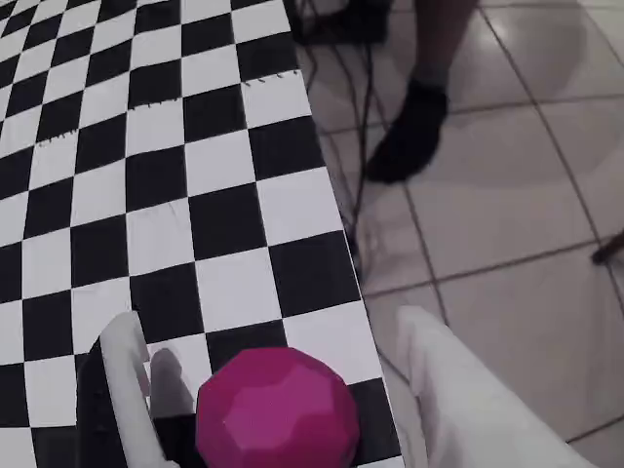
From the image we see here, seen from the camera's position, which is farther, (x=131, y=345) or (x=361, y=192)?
(x=361, y=192)

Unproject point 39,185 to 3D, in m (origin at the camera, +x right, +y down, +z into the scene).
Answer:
(-0.104, -0.015, 0.150)

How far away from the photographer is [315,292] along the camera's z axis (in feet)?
0.44

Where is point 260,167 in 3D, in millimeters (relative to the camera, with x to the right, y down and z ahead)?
(-26, -18, 151)

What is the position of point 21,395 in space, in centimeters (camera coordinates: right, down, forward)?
(-9.5, 4.8, 11.8)

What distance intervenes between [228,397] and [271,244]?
0.06 metres

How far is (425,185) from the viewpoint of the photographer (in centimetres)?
96.1

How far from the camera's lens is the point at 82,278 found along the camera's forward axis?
0.14 m

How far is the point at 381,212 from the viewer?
3.063 feet

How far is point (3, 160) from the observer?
0.16 m

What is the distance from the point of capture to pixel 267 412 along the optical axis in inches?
3.53

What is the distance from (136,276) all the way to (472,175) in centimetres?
89.4

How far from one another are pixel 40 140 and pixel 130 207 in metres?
0.06

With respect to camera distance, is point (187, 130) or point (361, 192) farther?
point (361, 192)

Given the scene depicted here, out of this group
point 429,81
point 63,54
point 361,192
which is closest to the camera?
point 63,54

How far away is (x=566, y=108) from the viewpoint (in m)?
1.06

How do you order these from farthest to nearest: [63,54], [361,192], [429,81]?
[429,81], [361,192], [63,54]

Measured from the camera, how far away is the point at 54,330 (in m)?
0.13

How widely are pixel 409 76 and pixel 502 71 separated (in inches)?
8.66

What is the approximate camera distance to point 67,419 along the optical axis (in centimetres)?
11.6

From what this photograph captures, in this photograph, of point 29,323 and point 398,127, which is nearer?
point 29,323

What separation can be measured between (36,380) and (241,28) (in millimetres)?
140

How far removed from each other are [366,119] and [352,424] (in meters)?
0.95
